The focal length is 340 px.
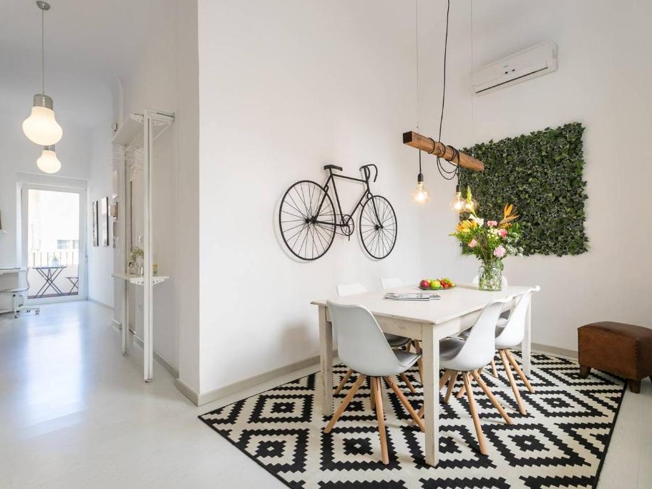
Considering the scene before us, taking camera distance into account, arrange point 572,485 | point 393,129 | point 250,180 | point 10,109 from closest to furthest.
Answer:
point 572,485
point 250,180
point 393,129
point 10,109

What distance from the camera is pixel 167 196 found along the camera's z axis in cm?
327

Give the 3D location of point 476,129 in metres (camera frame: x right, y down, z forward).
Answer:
(1.83, -1.39, 4.12)

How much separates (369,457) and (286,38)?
3336 millimetres

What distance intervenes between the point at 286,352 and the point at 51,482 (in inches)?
67.8

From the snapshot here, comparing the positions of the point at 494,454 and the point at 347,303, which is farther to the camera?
the point at 347,303

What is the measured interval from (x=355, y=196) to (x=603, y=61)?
269cm

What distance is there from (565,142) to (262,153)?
2.97m

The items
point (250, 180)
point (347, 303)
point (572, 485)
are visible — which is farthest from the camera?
point (250, 180)

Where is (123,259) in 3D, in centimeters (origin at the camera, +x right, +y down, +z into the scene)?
(-248, 19, 429)

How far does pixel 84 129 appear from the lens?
6.85m

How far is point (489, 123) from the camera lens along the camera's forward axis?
158 inches

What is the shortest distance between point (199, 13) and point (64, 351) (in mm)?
3653

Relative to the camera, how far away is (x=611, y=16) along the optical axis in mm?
3139

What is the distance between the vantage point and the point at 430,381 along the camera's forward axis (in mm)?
1801

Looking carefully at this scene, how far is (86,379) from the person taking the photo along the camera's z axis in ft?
9.86

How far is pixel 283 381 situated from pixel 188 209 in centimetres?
162

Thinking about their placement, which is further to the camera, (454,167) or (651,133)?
(454,167)

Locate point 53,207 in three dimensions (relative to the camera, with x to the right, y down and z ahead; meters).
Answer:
(-5.48, -0.75, 7.08)

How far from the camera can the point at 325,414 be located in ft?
7.64

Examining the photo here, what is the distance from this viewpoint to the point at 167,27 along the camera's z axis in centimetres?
333

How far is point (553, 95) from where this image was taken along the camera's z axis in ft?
11.5

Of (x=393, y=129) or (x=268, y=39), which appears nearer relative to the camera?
(x=268, y=39)
